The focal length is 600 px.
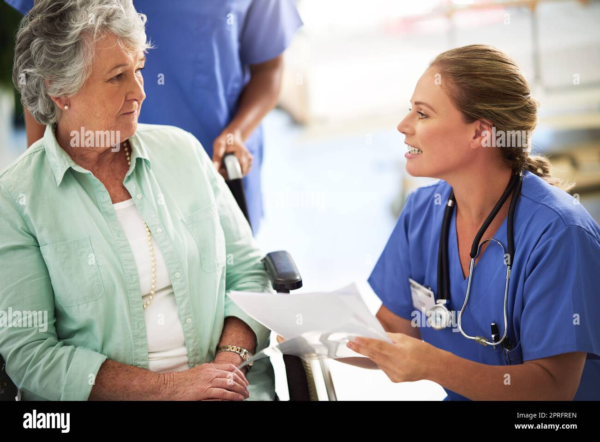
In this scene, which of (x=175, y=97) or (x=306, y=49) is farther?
(x=306, y=49)

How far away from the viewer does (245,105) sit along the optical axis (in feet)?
6.16

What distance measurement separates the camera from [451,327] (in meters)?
1.39

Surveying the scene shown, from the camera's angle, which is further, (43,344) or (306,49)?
(306,49)

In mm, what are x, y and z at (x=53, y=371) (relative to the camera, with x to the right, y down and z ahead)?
(-497, 302, 1216)

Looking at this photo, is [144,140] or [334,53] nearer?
[144,140]

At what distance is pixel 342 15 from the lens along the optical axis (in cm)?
451

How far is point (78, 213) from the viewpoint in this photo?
1.27 meters

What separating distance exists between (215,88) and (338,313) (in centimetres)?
94

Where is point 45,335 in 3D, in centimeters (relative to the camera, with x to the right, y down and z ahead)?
(-52, 23, 123)

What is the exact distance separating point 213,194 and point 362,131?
3.34 meters

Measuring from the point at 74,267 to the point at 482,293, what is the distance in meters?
0.88

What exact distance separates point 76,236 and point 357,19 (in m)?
3.81

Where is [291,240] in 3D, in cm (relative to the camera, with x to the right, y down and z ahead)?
(-5, 11, 346)

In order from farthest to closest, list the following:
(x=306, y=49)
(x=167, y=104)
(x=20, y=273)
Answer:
(x=306, y=49), (x=167, y=104), (x=20, y=273)

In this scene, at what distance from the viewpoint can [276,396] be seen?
1.39 metres

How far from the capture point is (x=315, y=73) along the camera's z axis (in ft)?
15.9

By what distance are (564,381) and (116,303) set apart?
93 cm

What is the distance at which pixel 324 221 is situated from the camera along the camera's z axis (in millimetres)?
3691

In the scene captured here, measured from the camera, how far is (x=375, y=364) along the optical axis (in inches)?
53.4

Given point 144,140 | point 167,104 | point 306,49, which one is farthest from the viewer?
point 306,49

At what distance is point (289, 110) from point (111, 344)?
3.81 meters

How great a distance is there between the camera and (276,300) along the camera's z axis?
3.65ft
